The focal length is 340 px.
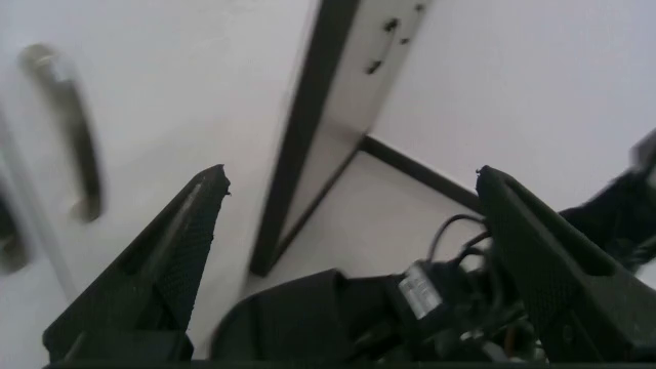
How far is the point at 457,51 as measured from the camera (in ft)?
2.839

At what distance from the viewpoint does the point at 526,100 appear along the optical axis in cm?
85.8

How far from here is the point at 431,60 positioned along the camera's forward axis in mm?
896

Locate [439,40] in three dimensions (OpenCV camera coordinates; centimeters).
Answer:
(29.2, -38.7, 86.3)

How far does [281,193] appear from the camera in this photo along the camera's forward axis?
520mm

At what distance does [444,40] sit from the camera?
0.861 m

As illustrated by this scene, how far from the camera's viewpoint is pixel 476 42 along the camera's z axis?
83.7 centimetres

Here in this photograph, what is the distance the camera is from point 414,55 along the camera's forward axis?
897mm

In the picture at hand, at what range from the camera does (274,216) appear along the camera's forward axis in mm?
552

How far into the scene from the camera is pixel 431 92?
3.107ft
